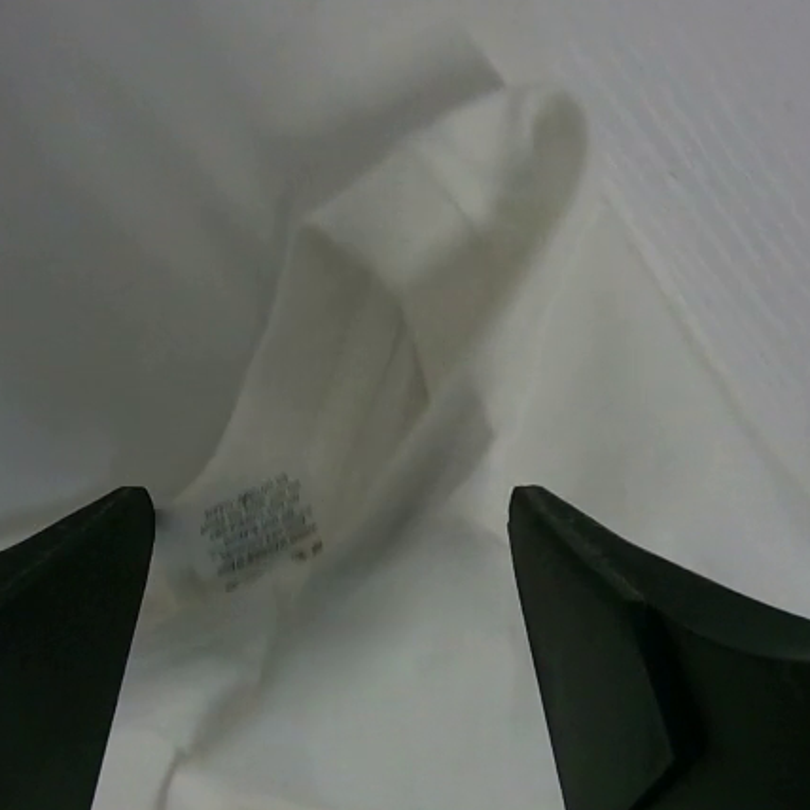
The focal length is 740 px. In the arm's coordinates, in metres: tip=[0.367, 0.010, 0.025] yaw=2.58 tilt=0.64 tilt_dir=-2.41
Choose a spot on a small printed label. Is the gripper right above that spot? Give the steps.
Small printed label: at (248, 527)
Going straight down, the gripper lands at: (314, 471)
Gap right in the image ≈ -0.016 m
Gap up in the image ≈ -0.007 m
Image right, in the arm's axes = (cos(yaw), sin(yaw)) = (cos(2.58), sin(2.58)) = (-0.846, 0.533)
Image up, in the arm's axes = (-sin(yaw), cos(yaw)) = (-0.533, -0.846)
Move = gap right × image right + gap up × image up = -0.016 × (-0.846, 0.533) + (-0.007) × (-0.533, -0.846) = (0.017, -0.003) m
New position = tip + move = (0.367, 0.010) + (0.017, -0.003) = (0.384, 0.007) m
Distance to move = √(0.017² + (-0.003)²) = 0.017 m
Lined up (within 0.02 m)? 0.017 < 0.02, so yes
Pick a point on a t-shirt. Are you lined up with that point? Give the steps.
T-shirt: at (392, 316)
Going straight down, the gripper lands at: (314, 471)
Gap right in the image ≈ 0.019 m
Gap up in the image ≈ 0.033 m
Image right, in the arm's axes = (cos(yaw), sin(yaw)) = (cos(2.58), sin(2.58)) = (-0.846, 0.533)
Image up, in the arm's axes = (-sin(yaw), cos(yaw)) = (-0.533, -0.846)
Move = gap right × image right + gap up × image up = 0.019 × (-0.846, 0.533) + 0.033 × (-0.533, -0.846) = (-0.034, -0.018) m
New position = tip + move = (0.367, 0.010) + (-0.034, -0.018) = (0.333, -0.008) m
Distance to move = √((-0.034)² + (-0.018)²) = 0.038 m
Lined up (within 0.02 m)? 0.038 ≥ 0.02, so no
